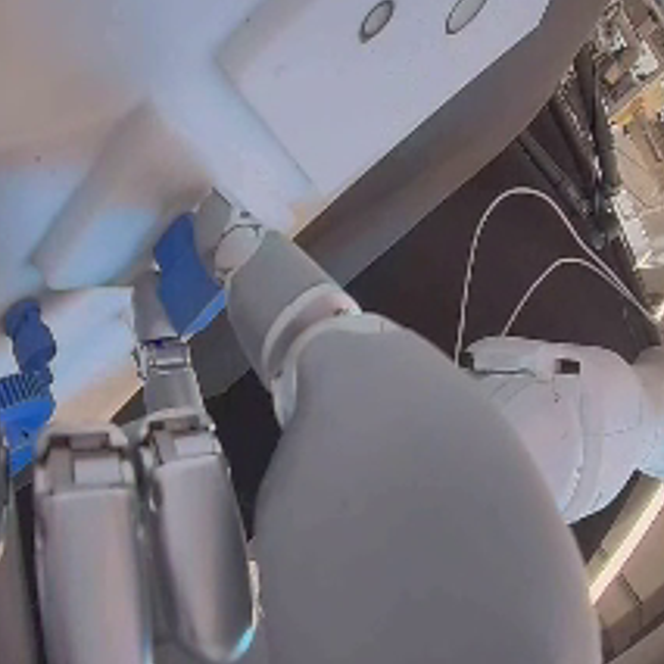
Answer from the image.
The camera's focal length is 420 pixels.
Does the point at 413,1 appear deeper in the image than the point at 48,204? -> Yes
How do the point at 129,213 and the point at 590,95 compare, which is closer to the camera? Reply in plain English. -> The point at 129,213 is the nearer one.
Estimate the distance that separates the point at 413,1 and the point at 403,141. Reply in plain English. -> I'd say 13.8 centimetres.
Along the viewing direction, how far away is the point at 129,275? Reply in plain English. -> The camera is 13.1 centimetres from the point at 129,275.
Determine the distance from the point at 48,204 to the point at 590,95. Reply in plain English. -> About 74.4 centimetres.
